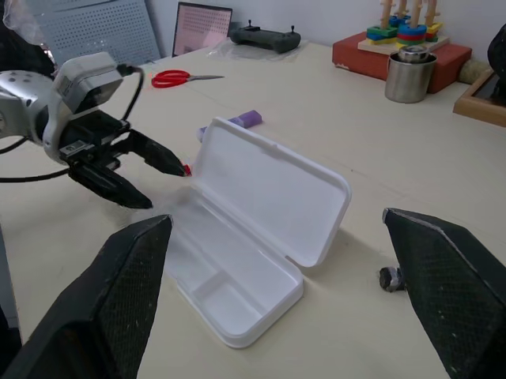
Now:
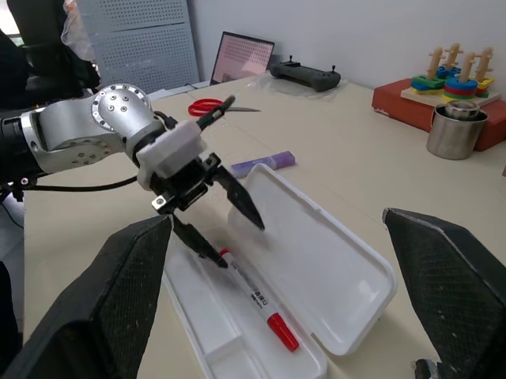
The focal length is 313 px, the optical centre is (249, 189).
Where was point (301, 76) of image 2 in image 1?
[262, 40]
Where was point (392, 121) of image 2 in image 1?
[352, 75]
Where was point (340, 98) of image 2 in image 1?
[301, 57]
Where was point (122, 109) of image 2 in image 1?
moved
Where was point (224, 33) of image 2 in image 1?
[180, 4]
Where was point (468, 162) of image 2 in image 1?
[423, 104]
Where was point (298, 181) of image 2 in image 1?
[266, 137]
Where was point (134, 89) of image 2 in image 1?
moved
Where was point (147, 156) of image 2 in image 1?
moved
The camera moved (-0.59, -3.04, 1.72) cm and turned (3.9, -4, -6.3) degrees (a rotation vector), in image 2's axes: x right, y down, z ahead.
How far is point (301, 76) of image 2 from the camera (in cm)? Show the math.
In image 1: (262, 40)
Lens distortion: small
Corrected for the turn = (262, 40) rotated by (-3.9, 4, 6.3) degrees = (298, 68)
Disparity in y = 68 - 76 = -8 px, too small to triangulate
Estimated depth ~ 82.8 cm
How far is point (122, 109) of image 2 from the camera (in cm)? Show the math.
In image 1: it moved, so can't triangulate
Estimated depth ~ 29.2 cm
